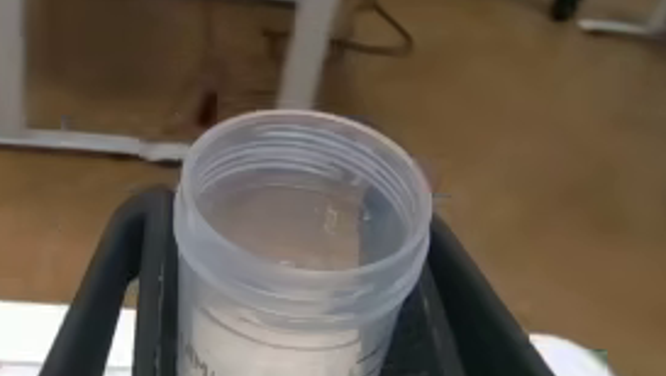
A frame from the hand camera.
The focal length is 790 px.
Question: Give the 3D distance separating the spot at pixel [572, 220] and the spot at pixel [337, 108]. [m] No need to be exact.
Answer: 0.6

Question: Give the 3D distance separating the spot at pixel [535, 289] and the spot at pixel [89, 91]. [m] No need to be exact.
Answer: 1.1

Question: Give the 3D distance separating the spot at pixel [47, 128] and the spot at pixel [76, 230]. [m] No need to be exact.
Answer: 0.4

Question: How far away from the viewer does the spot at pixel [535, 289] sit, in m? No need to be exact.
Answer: 1.7

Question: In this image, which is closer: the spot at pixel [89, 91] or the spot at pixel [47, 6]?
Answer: spot at pixel [89, 91]

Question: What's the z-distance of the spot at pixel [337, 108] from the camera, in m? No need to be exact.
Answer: 2.1

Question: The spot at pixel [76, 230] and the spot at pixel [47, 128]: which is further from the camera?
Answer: spot at pixel [47, 128]

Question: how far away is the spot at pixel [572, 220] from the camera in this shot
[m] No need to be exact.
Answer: 1.9

